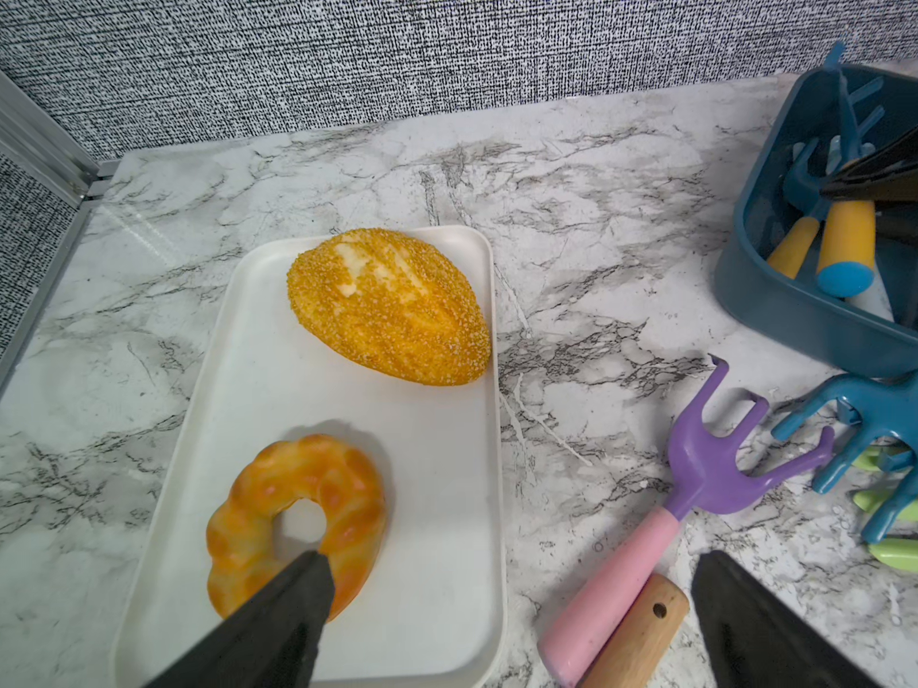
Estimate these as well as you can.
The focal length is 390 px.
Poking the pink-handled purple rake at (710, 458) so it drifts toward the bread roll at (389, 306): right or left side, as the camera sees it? right
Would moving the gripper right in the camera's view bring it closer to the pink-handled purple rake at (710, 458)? yes
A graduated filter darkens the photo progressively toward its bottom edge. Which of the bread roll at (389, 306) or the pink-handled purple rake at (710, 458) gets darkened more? the pink-handled purple rake
